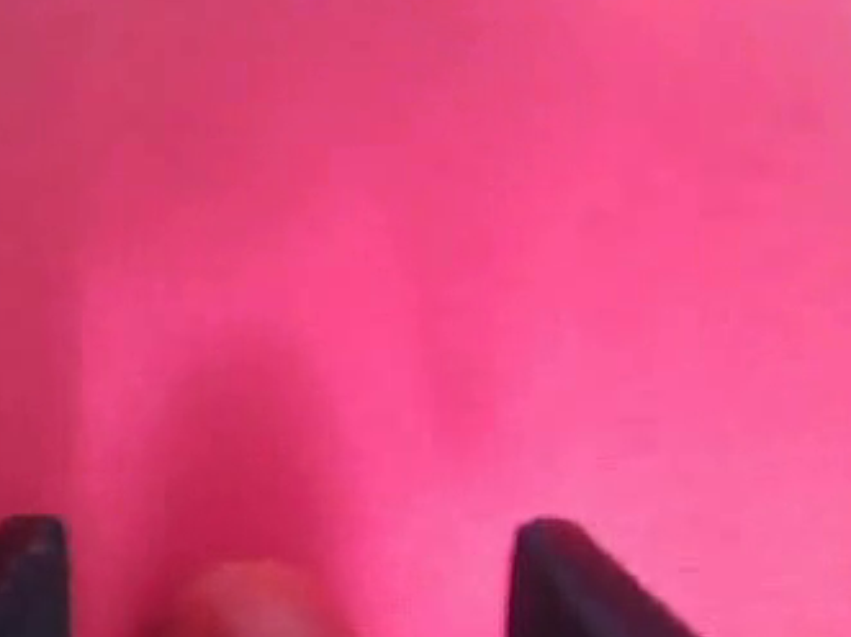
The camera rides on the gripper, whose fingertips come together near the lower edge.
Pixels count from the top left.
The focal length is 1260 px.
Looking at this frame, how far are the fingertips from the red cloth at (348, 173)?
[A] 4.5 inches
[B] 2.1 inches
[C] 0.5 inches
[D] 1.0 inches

B

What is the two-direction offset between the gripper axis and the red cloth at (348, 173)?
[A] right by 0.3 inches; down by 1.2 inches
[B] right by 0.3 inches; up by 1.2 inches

B

